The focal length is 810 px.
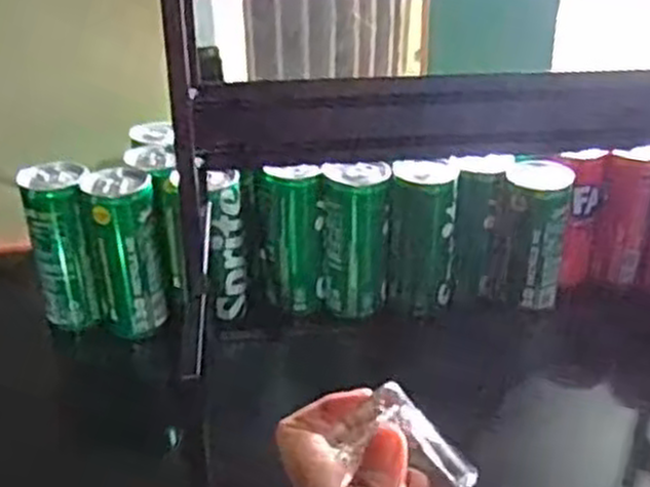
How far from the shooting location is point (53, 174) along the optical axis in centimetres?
65.9

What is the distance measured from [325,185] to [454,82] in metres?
0.144

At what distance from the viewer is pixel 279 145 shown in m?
0.571

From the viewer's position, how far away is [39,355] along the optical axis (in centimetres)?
81.4

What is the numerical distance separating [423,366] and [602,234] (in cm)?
20.1

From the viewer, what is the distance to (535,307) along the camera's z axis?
2.241 feet

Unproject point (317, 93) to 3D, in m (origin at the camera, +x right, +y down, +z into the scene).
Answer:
(-0.005, -0.102, 0.551)

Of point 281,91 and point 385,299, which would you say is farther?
point 385,299

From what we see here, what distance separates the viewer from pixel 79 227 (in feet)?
2.147

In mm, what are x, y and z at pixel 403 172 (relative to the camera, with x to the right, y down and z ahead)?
(63, -57, 646)

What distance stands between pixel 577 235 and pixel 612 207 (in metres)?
0.039

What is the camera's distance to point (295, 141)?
1.881 feet

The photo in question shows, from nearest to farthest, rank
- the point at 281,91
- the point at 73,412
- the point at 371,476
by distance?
1. the point at 371,476
2. the point at 281,91
3. the point at 73,412

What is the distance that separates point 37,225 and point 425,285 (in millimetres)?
318

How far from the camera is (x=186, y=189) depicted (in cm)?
45.5

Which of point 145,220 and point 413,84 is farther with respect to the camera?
point 145,220

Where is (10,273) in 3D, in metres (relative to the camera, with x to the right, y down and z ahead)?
(-0.309, 0.029, 0.816)

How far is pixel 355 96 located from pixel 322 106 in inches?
0.94

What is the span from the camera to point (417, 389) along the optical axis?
2.360 ft

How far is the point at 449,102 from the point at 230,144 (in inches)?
6.30

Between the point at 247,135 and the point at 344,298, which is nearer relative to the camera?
the point at 247,135

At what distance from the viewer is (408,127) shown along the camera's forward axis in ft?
1.921

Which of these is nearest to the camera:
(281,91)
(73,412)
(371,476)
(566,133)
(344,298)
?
(371,476)
